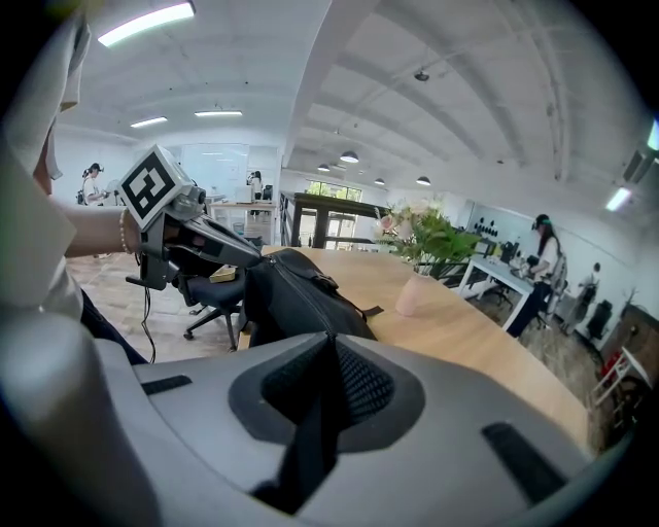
Q1. How far away from the viewer does the point at (268,181) sit?
A1. approximately 4.4 meters

Q2. Report the depth value at the point at (302,227).
A2. approximately 0.9 meters

Q3. How far into the scene is the point at (241,175), counting from the camera?
A3. approximately 4.0 meters

Q4. I'd like the distance from the camera to the point at (383,128).
A4. approximately 3.5 meters

Q5. What's the depth to the point at (218,182)?
A5. approximately 3.8 meters

